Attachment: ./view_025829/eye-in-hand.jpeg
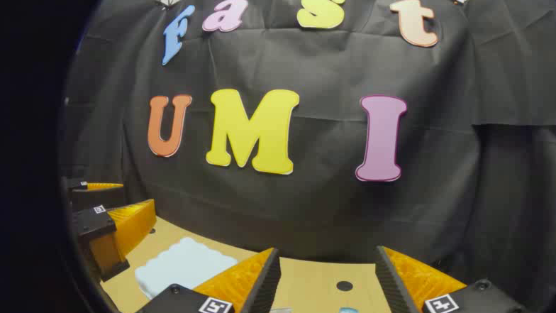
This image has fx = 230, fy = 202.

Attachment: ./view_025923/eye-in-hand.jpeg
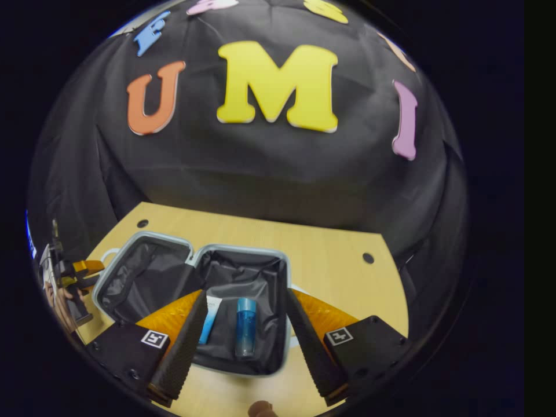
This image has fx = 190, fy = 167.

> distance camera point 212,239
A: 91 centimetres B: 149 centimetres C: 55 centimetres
C: 55 centimetres
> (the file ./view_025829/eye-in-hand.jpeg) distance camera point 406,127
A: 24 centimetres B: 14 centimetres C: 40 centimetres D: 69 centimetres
D: 69 centimetres
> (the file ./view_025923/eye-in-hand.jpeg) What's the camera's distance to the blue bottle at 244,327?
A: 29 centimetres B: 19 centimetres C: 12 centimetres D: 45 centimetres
A: 29 centimetres
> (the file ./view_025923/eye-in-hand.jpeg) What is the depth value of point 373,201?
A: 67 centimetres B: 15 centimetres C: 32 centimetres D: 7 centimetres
A: 67 centimetres
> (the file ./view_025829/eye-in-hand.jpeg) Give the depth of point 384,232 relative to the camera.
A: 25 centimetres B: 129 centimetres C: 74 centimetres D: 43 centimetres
C: 74 centimetres
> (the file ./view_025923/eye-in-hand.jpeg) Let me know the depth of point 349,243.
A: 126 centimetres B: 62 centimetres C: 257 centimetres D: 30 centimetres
B: 62 centimetres
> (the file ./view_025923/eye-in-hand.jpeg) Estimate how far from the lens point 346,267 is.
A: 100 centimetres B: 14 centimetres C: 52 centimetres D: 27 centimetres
C: 52 centimetres
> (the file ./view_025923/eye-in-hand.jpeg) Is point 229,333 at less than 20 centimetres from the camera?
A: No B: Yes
A: No
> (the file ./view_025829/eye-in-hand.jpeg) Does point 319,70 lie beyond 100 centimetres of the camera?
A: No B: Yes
A: No
